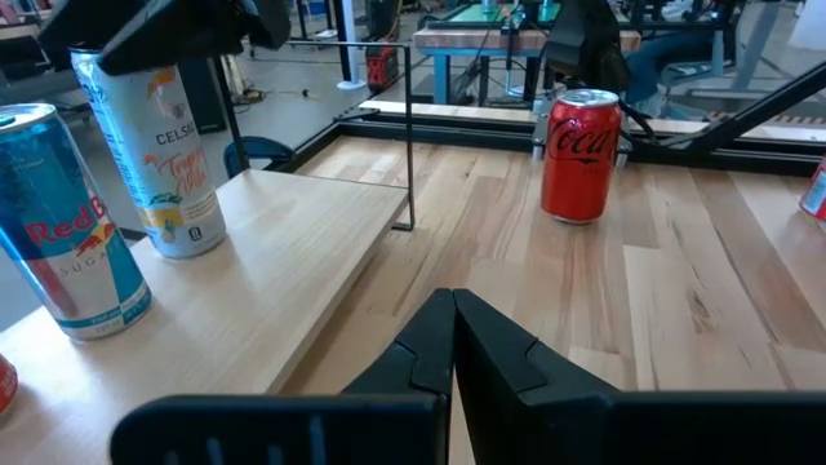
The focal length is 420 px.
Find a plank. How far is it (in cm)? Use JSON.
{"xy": [245, 302], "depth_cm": 28.7}
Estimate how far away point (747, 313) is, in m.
0.320
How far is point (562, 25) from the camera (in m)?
0.491
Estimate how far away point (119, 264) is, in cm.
25.8
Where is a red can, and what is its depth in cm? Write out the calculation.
Position in the image: (586, 115)
Edges: (570, 222), (589, 89)
Apparent span = √((589 - 570)² + (222 - 89)²) = 134 px
Real span ≈ 12.8 cm
Distance from the camera = focal length × real span / apparent span = 420 × 12.8 / 134 = 40.1 cm
